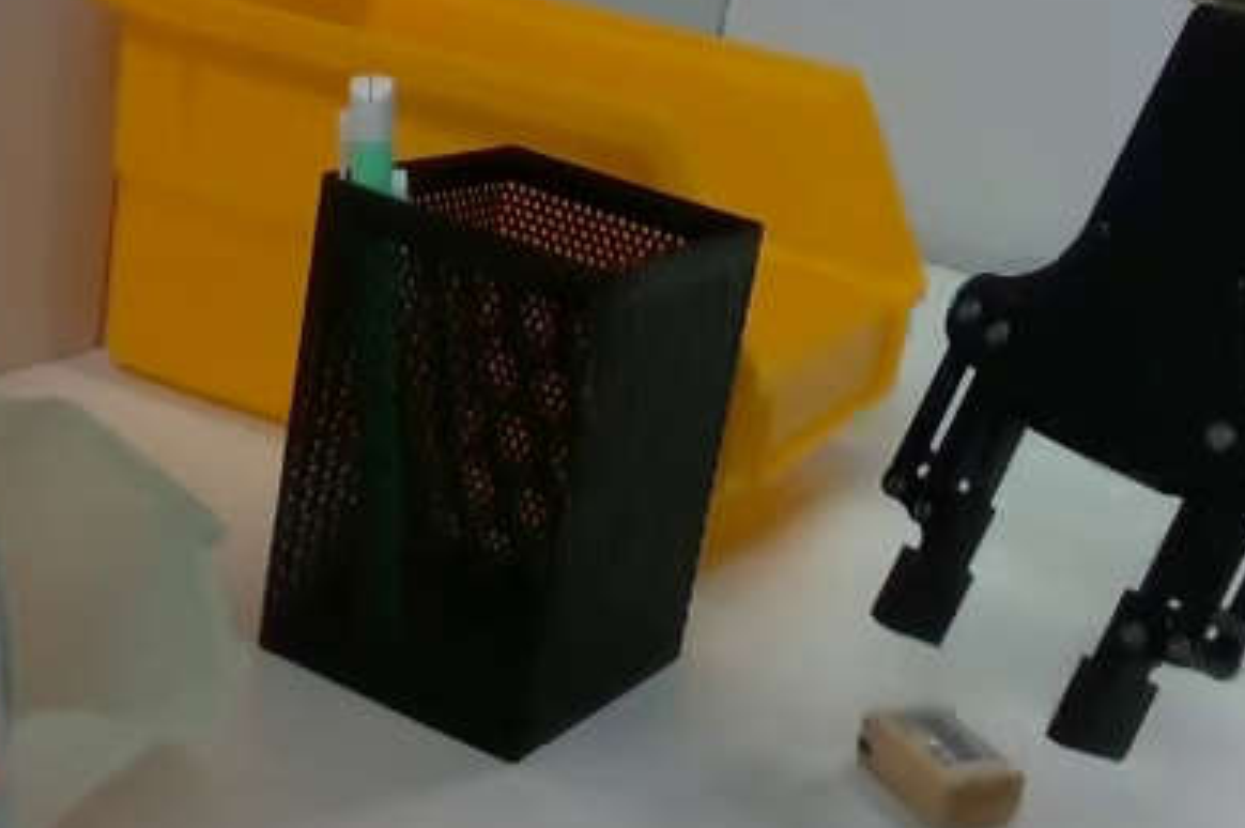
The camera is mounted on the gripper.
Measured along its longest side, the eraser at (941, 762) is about 35 millimeters.
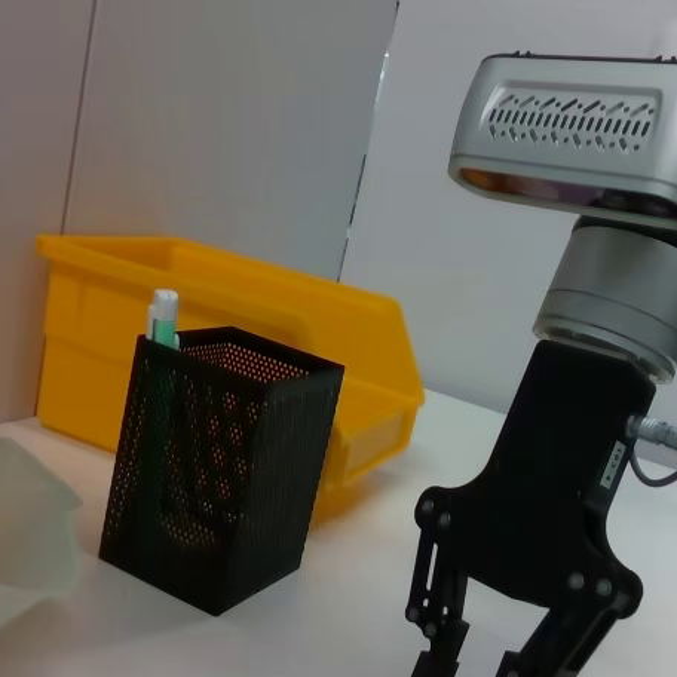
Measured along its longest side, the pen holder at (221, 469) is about 137 millimeters.
